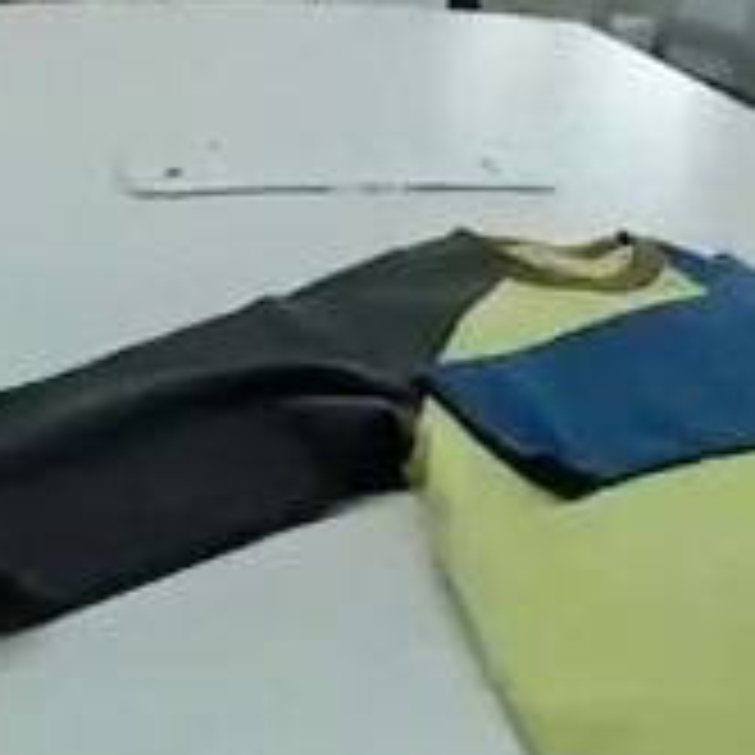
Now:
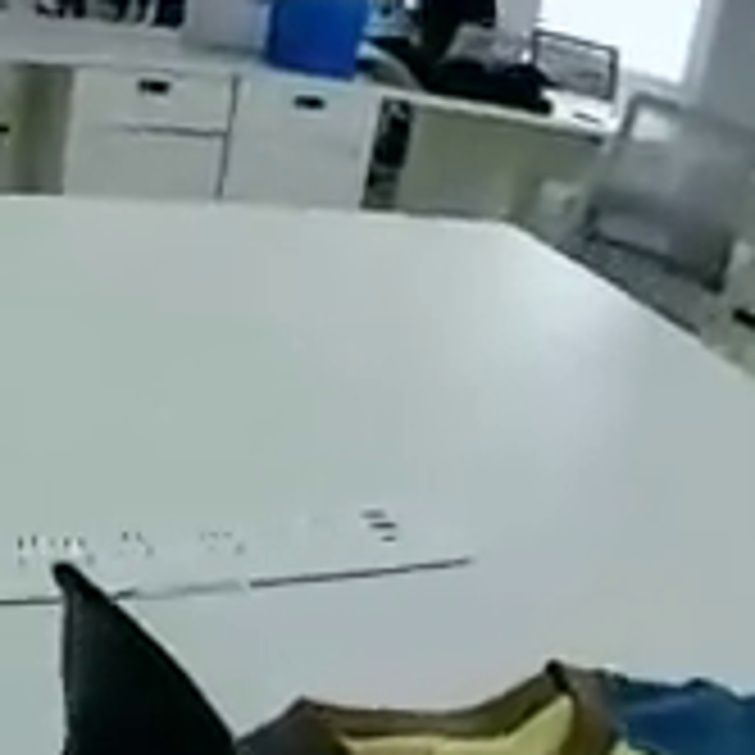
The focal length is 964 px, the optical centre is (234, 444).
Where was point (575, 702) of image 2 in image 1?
[636, 248]
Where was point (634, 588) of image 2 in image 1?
[673, 212]
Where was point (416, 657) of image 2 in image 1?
[524, 224]
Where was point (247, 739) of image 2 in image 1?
[424, 244]
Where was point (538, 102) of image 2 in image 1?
out of view
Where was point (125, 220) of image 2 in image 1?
[263, 12]
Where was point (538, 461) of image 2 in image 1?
[602, 147]
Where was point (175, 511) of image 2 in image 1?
[350, 155]
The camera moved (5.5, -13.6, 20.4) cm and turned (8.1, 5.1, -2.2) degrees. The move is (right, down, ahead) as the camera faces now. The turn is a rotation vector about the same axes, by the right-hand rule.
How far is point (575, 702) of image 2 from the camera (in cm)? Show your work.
Same point in image 1: (636, 248)
Lens distortion: too large to triangulate
Depth ≈ 36.3 cm
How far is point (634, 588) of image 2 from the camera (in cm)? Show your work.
Same point in image 1: (673, 212)
Lens distortion: too large to triangulate
Depth ≈ 45.2 cm
